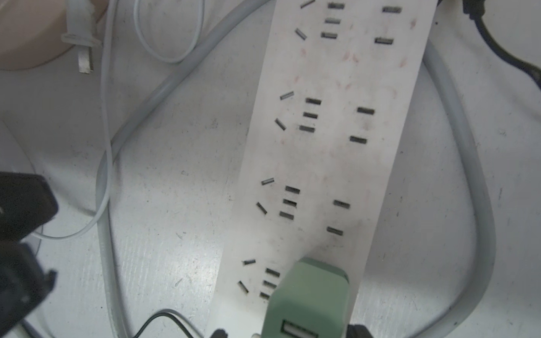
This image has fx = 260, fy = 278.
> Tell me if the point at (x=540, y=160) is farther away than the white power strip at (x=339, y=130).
yes
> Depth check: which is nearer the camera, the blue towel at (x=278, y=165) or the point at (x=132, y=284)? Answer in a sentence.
I can't see the blue towel here.
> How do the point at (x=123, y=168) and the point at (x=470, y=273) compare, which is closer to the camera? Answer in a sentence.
Looking at the point at (x=123, y=168) and the point at (x=470, y=273), what sits nearer the lens is the point at (x=470, y=273).
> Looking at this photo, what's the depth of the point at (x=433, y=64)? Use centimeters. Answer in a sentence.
The distance between the lens and the point at (x=433, y=64) is 15.3 cm.
